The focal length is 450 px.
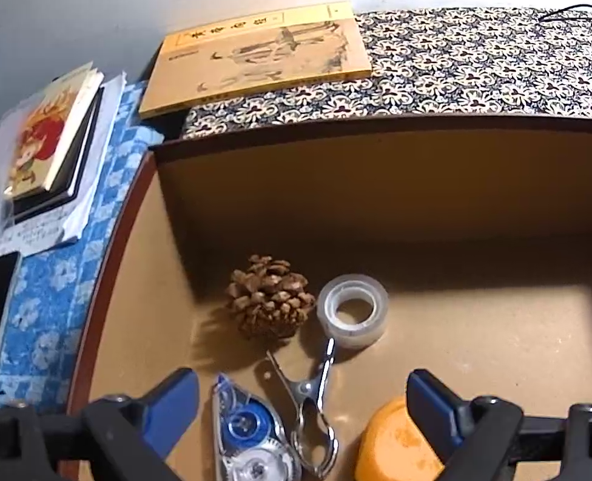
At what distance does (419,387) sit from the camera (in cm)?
11.9

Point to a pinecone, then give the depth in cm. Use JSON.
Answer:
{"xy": [270, 297], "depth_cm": 24.1}

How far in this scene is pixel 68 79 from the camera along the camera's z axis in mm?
496

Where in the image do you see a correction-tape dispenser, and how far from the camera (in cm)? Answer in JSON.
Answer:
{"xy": [250, 446], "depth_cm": 22.1}

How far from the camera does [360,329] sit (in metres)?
0.246

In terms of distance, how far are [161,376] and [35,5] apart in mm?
532

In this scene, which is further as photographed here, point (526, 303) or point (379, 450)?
point (526, 303)

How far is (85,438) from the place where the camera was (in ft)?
0.271

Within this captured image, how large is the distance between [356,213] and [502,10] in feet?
1.425

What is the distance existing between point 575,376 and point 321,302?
0.162m

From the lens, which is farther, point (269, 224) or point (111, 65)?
point (111, 65)

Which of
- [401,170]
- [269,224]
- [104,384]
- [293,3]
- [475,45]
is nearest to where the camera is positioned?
[104,384]

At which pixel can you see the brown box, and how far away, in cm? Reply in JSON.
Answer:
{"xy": [128, 288], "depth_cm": 20.9}

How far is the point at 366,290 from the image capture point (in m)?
0.262

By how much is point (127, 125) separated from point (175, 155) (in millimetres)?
274

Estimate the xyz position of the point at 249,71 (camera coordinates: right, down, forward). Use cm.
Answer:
(-4.9, -17.7, 44.7)

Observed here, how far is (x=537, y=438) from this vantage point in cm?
8.2

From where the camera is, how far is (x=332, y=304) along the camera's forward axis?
26.2 centimetres

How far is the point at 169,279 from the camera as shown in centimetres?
25.4

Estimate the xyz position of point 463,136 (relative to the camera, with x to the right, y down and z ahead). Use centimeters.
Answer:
(8.7, -5.6, 22.0)
